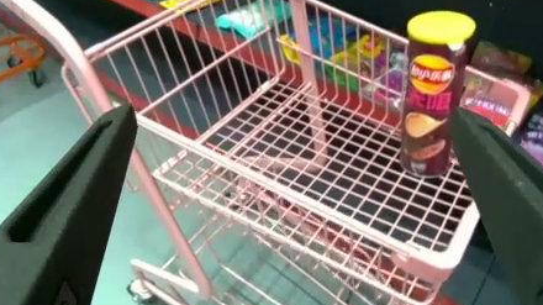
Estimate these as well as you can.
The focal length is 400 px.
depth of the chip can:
17.9 in
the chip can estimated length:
8.1 in
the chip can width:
2.4 in
